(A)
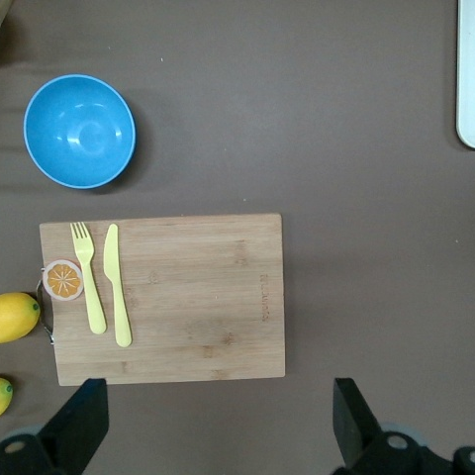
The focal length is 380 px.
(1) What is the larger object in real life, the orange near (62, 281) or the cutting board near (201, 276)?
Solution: The cutting board.
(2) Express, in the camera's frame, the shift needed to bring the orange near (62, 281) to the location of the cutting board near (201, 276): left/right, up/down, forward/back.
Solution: 19.1 cm right, 0.7 cm up and 0.6 cm forward.
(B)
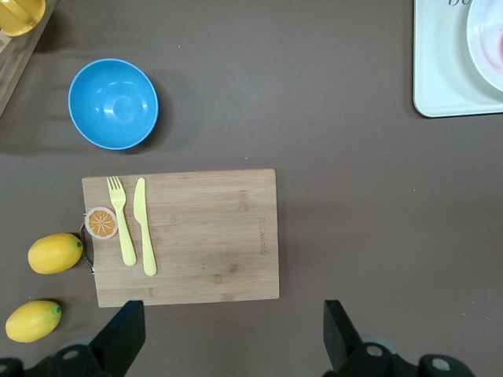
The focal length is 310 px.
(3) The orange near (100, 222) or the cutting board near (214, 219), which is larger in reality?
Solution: The cutting board.
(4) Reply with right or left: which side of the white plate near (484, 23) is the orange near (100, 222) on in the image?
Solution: Left.
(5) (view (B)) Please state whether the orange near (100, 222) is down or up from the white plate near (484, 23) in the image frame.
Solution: Down.
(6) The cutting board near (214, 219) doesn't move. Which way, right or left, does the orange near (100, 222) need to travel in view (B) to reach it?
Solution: Right.
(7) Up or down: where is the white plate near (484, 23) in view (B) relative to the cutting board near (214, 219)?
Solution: Up.
